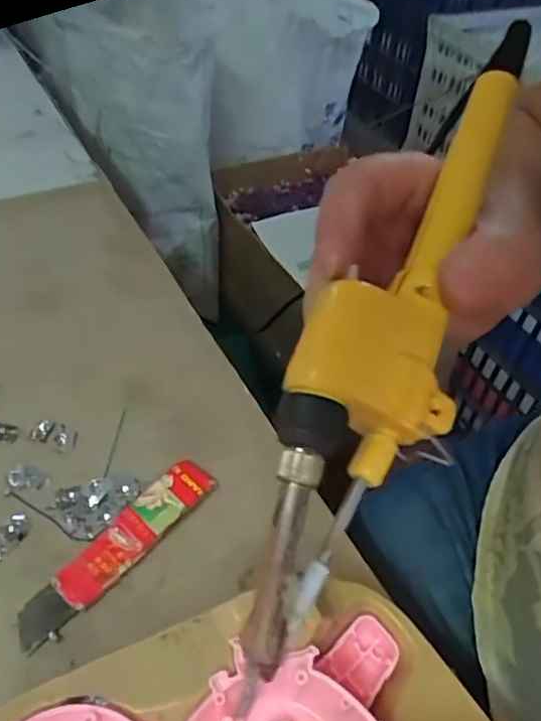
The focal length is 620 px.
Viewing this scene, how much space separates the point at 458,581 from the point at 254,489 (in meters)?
0.14

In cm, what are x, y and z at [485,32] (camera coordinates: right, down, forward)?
(50.2, -76.7, 144.9)

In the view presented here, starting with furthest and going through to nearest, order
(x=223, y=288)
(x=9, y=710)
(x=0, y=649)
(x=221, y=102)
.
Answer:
(x=223, y=288) → (x=221, y=102) → (x=0, y=649) → (x=9, y=710)

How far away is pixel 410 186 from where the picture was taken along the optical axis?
0.21m

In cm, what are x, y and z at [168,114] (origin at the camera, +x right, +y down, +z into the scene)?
(-11.0, -26.6, 66.8)

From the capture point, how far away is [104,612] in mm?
264

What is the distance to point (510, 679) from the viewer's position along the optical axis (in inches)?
12.56

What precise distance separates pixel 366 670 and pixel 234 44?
618 millimetres

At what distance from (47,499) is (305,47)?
66.5 centimetres

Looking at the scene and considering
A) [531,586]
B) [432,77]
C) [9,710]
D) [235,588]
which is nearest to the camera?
[9,710]

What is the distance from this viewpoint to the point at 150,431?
1.073 feet

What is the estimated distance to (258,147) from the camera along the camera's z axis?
0.90 metres

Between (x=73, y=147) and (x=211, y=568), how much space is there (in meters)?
0.38

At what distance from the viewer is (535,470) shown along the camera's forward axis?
35.1 cm

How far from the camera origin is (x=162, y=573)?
0.28 m

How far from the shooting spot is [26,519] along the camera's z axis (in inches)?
11.42

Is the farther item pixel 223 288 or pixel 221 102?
pixel 223 288

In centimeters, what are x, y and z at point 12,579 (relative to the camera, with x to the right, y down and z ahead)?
(-11.3, 9.6, 27.0)

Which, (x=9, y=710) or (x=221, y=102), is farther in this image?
(x=221, y=102)

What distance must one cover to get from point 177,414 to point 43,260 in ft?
0.52

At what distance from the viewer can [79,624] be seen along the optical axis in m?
0.26

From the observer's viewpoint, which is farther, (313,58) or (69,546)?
(313,58)

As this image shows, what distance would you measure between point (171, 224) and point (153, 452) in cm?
52.9
